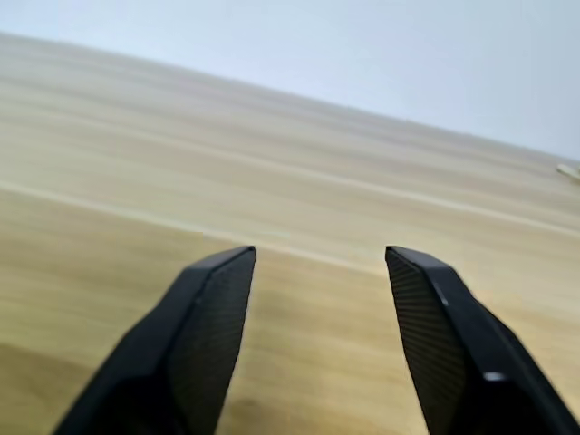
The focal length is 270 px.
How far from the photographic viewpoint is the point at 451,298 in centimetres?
6.3

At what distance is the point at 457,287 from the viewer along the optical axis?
0.065 metres

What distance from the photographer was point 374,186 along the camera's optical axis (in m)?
0.287

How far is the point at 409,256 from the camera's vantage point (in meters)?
0.081

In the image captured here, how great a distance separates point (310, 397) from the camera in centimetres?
10.8

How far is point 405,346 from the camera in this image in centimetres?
8.1

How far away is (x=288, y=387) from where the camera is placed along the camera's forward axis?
0.110m

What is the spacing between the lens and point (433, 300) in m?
0.064

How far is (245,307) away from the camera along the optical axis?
0.304 ft

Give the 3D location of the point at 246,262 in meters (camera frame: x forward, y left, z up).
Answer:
(0.090, 0.015, -0.009)
